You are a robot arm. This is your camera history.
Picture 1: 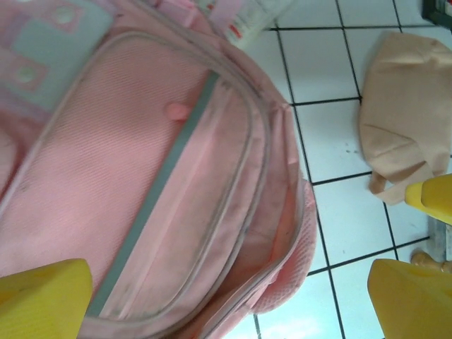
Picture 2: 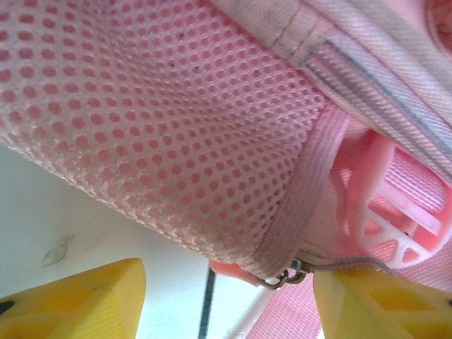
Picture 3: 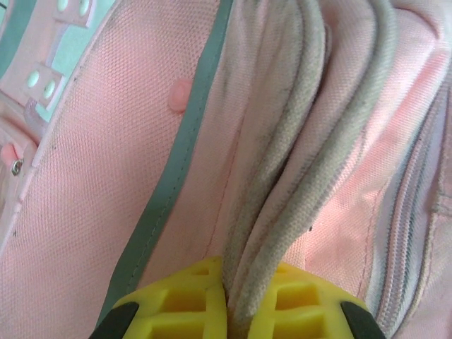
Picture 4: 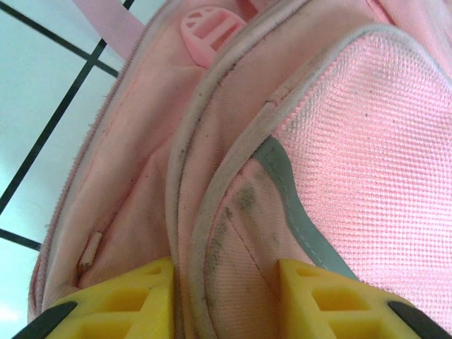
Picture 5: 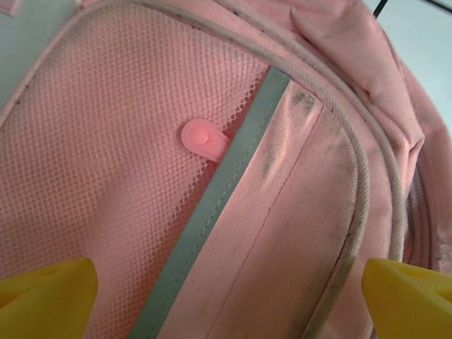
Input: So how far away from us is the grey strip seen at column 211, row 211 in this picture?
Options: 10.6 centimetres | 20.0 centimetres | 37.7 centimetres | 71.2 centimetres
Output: 10.6 centimetres
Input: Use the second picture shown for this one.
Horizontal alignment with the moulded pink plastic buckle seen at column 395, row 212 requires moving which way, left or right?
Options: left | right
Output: right
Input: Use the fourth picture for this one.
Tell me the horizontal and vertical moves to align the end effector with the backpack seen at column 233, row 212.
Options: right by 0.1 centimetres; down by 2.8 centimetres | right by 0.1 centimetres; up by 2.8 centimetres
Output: right by 0.1 centimetres; up by 2.8 centimetres
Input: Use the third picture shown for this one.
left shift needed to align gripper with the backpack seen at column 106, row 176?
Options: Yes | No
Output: Yes
